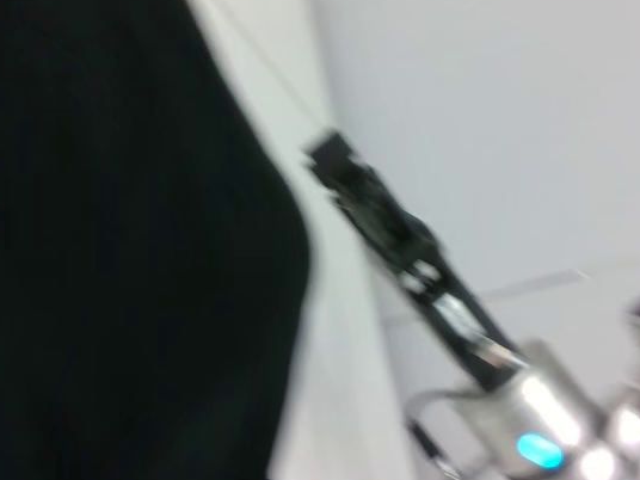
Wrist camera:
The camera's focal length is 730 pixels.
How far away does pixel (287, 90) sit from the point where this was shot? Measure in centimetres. 61.0 centimetres.
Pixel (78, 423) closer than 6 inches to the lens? No
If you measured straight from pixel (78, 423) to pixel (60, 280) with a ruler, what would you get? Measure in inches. roughly 1.6 inches
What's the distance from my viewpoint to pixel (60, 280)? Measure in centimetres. 21.3 centimetres or so.
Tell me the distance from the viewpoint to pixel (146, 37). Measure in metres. 0.330 metres, roughly.
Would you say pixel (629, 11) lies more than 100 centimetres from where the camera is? No
